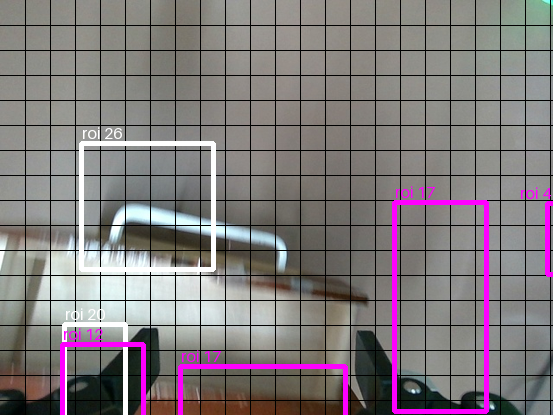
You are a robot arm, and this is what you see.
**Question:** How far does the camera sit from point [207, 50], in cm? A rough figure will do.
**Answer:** approximately 46 centimetres

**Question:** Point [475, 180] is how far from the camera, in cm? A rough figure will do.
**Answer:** approximately 55 centimetres

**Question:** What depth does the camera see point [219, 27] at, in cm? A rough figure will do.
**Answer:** approximately 47 centimetres

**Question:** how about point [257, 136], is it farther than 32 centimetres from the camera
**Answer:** yes

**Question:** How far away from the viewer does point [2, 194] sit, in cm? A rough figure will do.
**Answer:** approximately 42 centimetres

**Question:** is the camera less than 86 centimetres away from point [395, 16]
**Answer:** yes

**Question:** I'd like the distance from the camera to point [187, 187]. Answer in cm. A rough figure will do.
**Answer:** approximately 46 centimetres

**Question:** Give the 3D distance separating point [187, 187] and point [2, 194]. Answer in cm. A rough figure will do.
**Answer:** approximately 23 centimetres

